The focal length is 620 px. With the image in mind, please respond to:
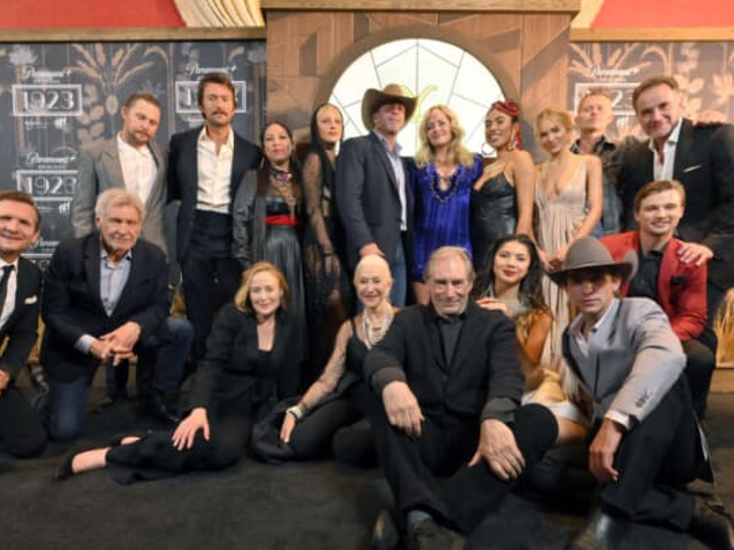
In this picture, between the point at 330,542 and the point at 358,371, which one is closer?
the point at 330,542

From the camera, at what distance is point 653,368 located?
5.85 feet

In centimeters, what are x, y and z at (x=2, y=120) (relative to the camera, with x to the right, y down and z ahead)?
(-249, -106, 413)

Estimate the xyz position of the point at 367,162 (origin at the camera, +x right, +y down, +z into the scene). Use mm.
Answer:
(1, -536, 2974)

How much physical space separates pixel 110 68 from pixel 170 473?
9.67ft

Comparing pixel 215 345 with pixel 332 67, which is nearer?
pixel 215 345

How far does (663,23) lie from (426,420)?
512 cm

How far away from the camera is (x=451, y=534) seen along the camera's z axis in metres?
1.72

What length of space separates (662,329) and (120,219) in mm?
2098

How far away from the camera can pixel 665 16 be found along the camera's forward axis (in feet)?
18.6

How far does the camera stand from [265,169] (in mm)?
3056

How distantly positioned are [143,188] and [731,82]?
3.80 m

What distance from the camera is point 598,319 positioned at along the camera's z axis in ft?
6.55

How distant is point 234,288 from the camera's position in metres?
3.16

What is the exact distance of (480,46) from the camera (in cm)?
396

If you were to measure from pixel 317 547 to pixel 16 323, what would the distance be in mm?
1558

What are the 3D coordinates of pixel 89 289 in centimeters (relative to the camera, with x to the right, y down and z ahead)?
(-122, 7, 269)

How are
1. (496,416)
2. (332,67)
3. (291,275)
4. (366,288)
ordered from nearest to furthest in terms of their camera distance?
(496,416)
(366,288)
(291,275)
(332,67)

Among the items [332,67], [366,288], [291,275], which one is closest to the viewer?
[366,288]

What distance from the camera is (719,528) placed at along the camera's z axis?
1.84 m

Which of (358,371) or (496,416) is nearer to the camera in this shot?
(496,416)

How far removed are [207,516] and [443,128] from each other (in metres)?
1.93

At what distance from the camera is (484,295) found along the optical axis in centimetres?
258
